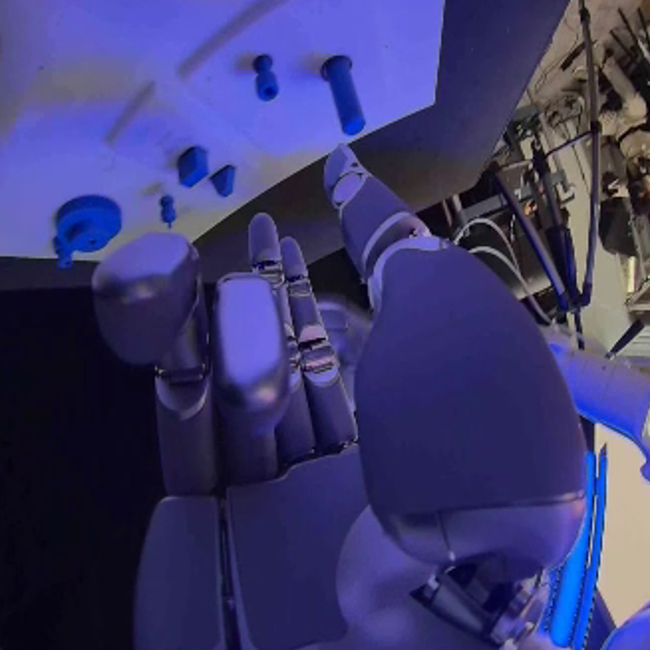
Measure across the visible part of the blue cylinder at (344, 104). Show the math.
True size ≈ 4.7 cm
Edges: (334, 58), (351, 134)
Size in pixels = √((351 − 334)² + (134 − 58)²) = 78 px
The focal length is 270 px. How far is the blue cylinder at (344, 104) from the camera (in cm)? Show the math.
Distance from the camera = focal length × true size ÷ size in pixels = 270 × 4.7 ÷ 78 = 16.3 cm
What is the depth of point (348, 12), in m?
0.12
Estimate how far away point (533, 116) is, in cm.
111.3
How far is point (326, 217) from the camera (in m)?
0.46
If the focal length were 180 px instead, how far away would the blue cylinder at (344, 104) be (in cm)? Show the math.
Distance from the camera = focal length × true size ÷ size in pixels = 180 × 4.7 ÷ 78 = 10.8 cm
